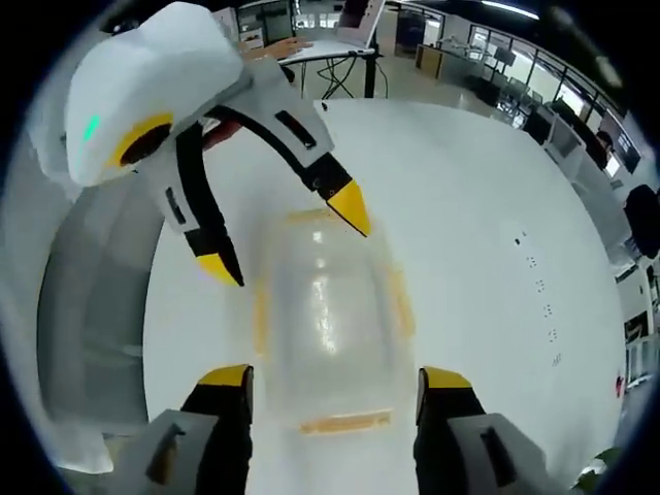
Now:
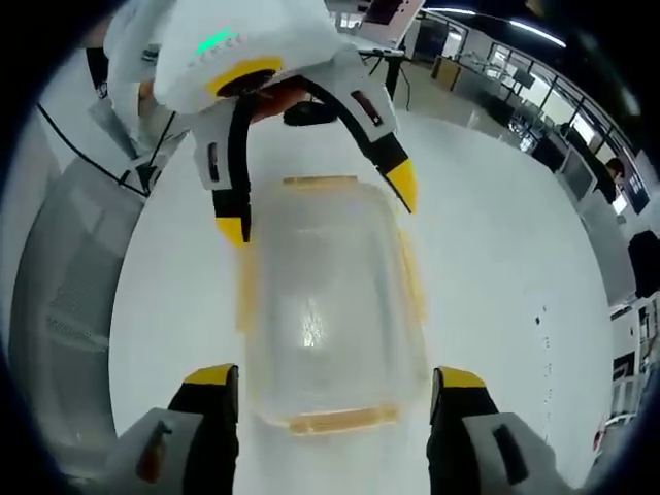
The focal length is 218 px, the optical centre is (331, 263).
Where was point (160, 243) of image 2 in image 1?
hidden
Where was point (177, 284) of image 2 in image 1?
hidden
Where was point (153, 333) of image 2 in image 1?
[192, 272]
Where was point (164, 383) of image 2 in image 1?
[200, 309]
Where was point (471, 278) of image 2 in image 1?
[445, 208]
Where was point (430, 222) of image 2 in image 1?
[406, 172]
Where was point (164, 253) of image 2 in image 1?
hidden
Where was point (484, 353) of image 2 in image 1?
[467, 262]
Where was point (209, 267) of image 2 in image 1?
[241, 217]
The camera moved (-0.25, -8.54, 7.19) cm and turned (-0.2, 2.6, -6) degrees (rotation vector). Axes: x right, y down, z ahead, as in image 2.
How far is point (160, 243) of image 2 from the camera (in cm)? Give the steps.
In image 1: hidden, so can't triangulate
Depth by eye ≈ 21.8 cm
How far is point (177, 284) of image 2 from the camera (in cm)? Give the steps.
In image 1: hidden, so can't triangulate
Depth by eye ≈ 19.8 cm
